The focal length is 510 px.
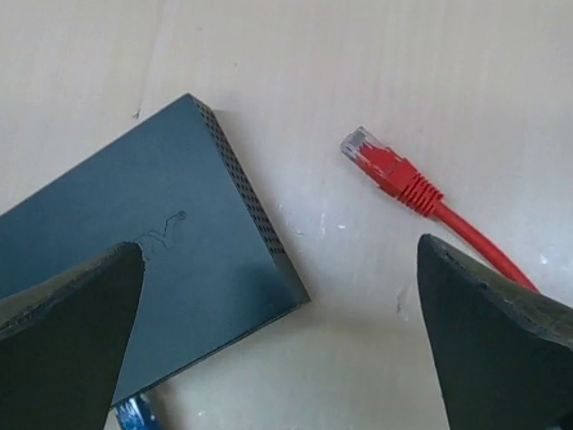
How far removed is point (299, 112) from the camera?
22.4 cm

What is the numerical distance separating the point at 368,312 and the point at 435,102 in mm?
91

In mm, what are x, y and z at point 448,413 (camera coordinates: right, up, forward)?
(39, -48, 124)

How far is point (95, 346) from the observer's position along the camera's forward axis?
11.9cm

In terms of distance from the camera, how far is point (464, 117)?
0.205 meters

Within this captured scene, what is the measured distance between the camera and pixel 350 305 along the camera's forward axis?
0.210 m

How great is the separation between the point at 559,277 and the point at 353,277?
78mm

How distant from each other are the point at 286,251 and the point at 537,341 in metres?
0.147

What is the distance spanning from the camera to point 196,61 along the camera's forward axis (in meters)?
0.240

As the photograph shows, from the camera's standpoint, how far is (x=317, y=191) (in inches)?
8.60

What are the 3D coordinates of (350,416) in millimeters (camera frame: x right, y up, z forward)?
(26, -80, 206)

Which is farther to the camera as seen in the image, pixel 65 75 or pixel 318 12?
pixel 65 75

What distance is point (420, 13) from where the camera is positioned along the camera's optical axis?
214 millimetres

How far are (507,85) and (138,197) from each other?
0.158 meters

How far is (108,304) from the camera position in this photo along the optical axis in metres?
0.127

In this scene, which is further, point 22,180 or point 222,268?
point 22,180

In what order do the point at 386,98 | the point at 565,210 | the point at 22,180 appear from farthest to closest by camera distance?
the point at 22,180 > the point at 386,98 > the point at 565,210

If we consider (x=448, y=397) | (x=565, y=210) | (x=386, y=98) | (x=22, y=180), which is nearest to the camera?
(x=448, y=397)

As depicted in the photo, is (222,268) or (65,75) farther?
(65,75)

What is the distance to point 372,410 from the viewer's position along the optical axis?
0.204 m

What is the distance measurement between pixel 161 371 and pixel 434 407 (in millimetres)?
106

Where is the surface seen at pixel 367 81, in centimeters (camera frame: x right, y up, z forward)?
(3.5, 5.8, 21.7)

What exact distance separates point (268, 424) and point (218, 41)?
17.2 centimetres
